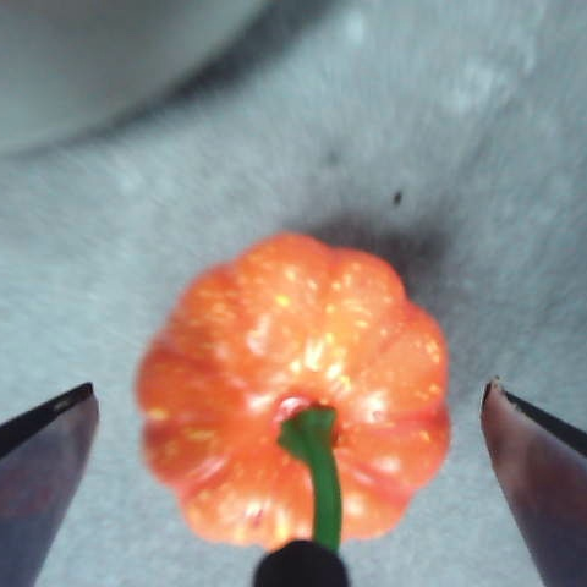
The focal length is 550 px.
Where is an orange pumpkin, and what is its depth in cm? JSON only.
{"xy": [300, 324], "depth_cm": 12.8}
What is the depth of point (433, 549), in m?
0.18
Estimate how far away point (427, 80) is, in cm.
17.7
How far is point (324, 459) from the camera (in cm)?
11.6
